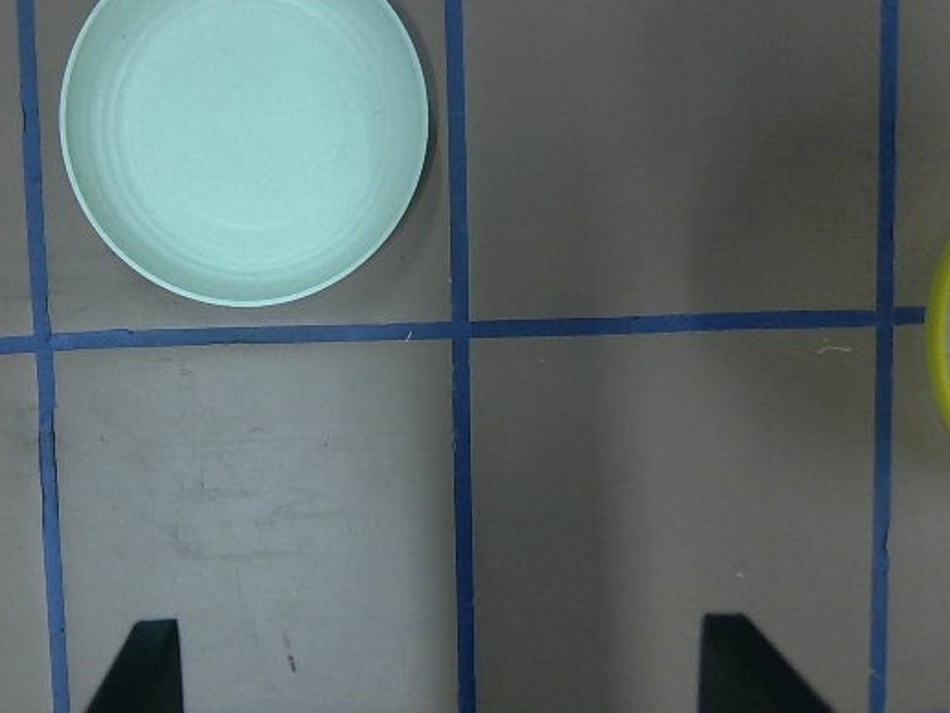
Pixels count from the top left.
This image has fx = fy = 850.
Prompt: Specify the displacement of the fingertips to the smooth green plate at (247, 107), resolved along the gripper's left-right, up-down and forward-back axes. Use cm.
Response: left 8.1 cm / up 15.0 cm / forward 33.7 cm

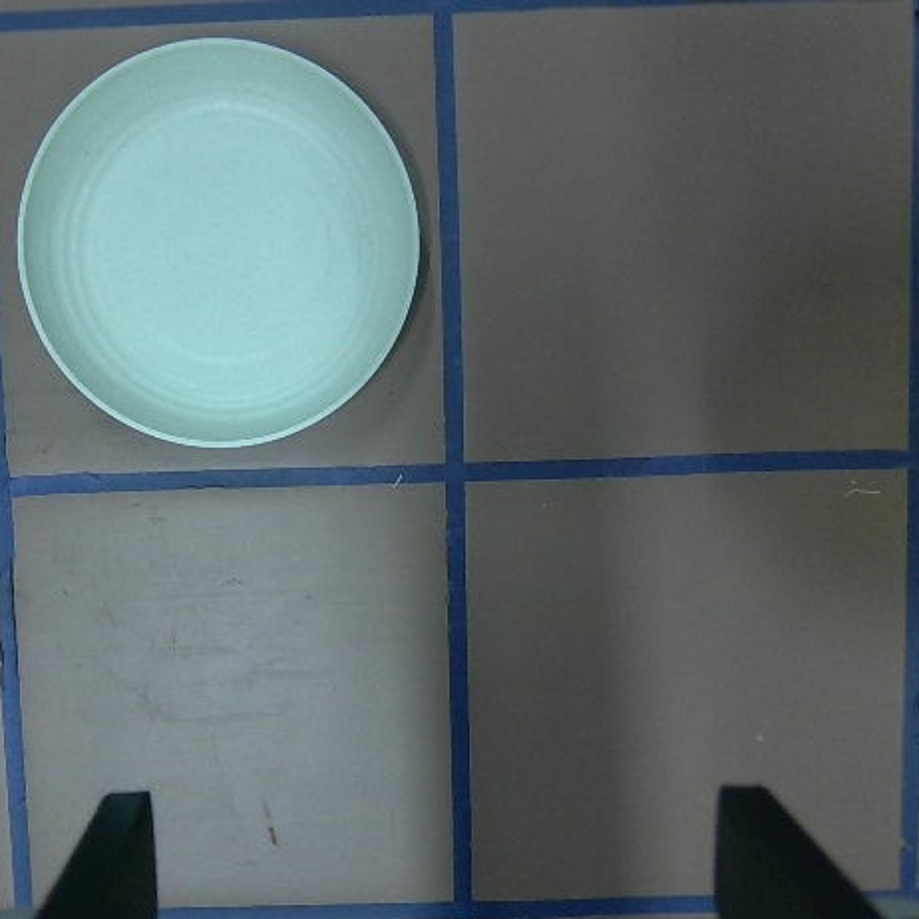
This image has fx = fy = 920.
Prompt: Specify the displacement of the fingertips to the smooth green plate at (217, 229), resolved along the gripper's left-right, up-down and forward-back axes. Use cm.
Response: left 8.5 cm / up 15.3 cm / forward 33.4 cm

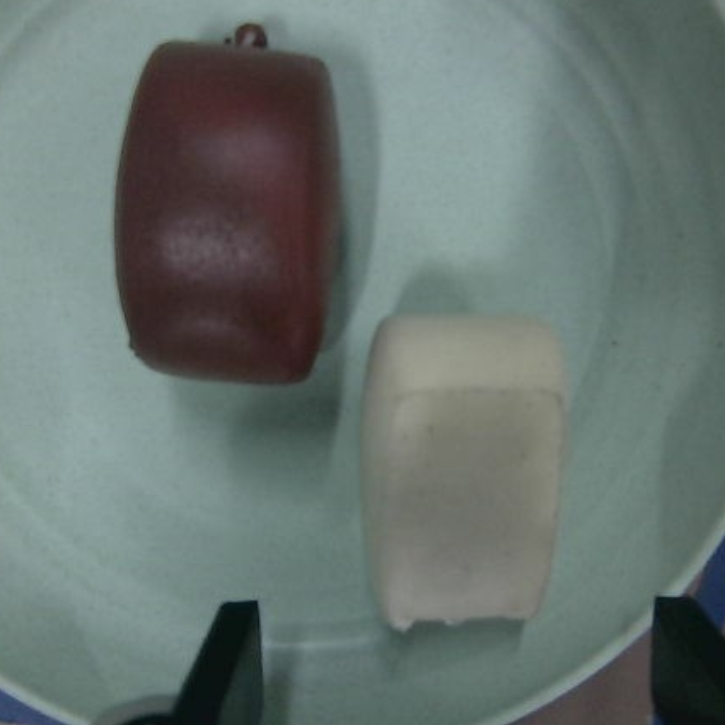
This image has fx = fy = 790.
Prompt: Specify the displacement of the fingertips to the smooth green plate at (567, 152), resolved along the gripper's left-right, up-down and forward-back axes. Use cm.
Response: right 2.4 cm / up 9.7 cm / forward 1.5 cm

